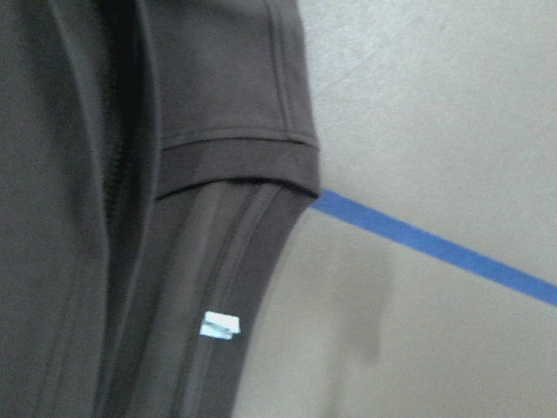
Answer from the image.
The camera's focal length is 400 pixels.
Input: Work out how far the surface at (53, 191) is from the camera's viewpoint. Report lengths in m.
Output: 0.145
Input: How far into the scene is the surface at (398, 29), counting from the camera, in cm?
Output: 18.7
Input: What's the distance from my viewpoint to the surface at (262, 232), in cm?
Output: 16.5
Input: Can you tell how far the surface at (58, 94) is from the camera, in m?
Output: 0.146
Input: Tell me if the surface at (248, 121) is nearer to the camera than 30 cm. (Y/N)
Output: Y
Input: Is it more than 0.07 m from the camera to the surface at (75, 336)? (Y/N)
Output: Y
